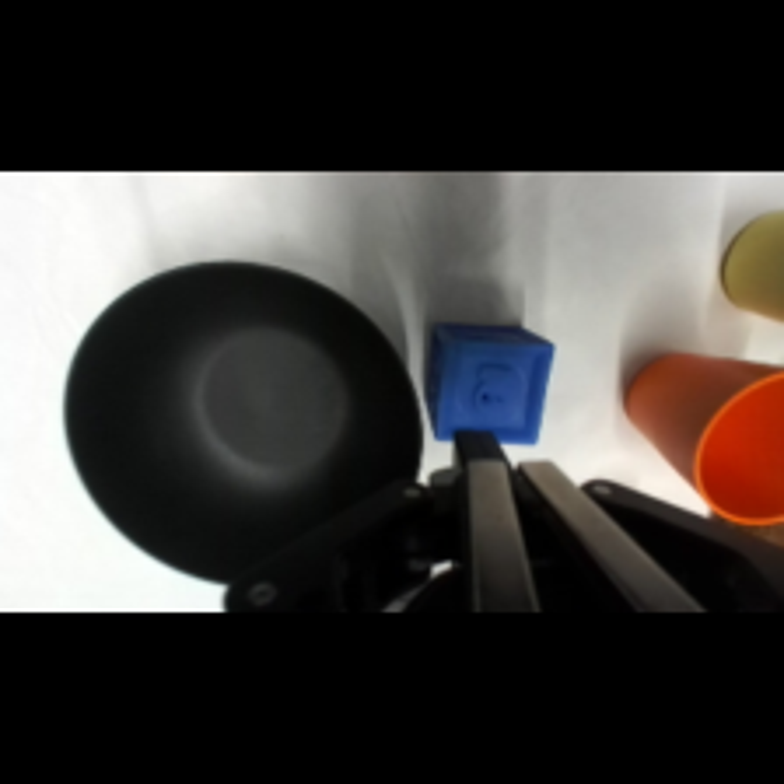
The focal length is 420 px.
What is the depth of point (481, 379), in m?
0.22
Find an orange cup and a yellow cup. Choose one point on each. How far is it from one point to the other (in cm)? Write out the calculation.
Orange cup: at (719, 446), depth ≈ 25.6 cm
Yellow cup: at (754, 260), depth ≈ 23.3 cm
Offset in the image plane ≈ 10.5 cm
Depth offset = 25.6 - 23.3 = 2.3 cm
Total distance = √(offset in the image plane² + depth offset²) = √(10.5² + 2.3²) = 10.7 cm
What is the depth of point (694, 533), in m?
0.09
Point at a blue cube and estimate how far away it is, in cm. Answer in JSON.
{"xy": [491, 379], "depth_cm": 21.6}
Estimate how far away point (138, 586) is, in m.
0.31
